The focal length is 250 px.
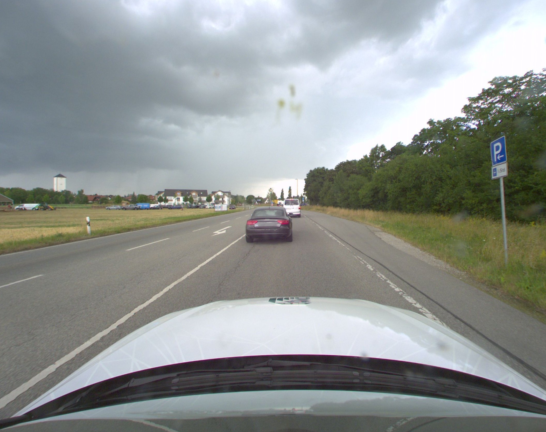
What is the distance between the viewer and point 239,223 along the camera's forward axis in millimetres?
20005

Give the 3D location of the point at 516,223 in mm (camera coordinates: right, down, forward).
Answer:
(12594, 397, 12378)

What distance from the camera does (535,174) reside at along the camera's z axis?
11.0 m

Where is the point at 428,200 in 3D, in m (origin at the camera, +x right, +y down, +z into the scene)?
(13.62, -1.34, 21.20)

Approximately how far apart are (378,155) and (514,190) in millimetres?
37761

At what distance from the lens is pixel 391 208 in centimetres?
2813

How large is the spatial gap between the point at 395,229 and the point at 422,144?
3085 cm

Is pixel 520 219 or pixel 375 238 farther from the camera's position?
pixel 520 219

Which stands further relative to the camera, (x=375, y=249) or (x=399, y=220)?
(x=399, y=220)

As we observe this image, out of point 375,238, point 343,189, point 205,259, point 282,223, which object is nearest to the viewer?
point 205,259

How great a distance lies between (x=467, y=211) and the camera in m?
17.2

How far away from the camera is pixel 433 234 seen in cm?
1115

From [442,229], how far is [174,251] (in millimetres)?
13155

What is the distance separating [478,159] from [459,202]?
513cm

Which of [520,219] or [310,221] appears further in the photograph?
[310,221]

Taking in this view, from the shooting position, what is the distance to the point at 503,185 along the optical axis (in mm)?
12891

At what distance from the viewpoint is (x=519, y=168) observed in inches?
521

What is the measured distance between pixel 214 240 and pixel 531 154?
644 inches

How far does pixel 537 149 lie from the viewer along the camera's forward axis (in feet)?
40.0

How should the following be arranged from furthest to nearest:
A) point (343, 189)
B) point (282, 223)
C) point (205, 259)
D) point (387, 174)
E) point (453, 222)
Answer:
point (343, 189)
point (387, 174)
point (453, 222)
point (282, 223)
point (205, 259)

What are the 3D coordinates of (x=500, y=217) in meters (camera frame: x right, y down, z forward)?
(13.12, 0.07, 13.86)

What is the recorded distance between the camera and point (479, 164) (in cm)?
1817

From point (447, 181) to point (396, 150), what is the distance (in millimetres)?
31676
